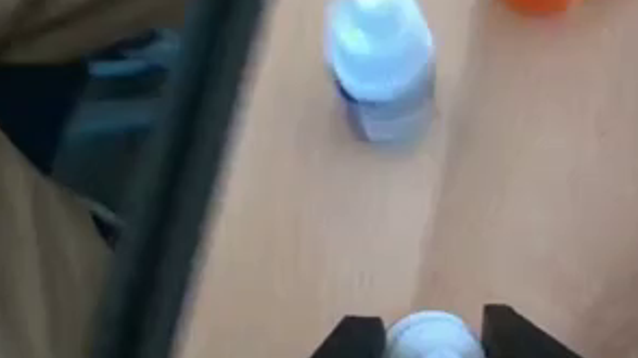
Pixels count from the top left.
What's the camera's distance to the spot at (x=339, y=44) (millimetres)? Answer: 111 mm
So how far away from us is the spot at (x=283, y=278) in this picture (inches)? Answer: 5.5 in
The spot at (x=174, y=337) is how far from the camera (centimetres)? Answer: 14.1 cm
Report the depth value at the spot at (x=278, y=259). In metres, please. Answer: 0.141 m
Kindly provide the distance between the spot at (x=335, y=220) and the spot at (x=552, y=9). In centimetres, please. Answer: 6.2 cm
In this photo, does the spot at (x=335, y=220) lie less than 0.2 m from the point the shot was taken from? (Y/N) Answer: Y
